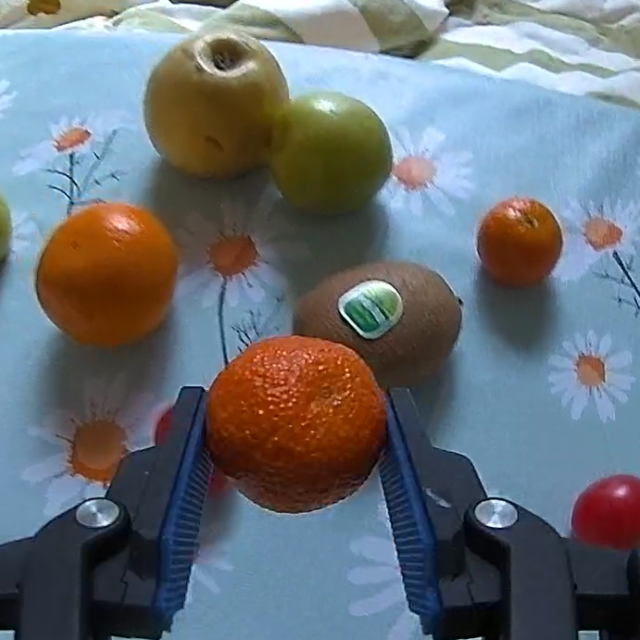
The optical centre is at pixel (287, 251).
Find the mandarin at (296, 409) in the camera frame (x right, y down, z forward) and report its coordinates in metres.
(0.001, 0.027, 0.101)
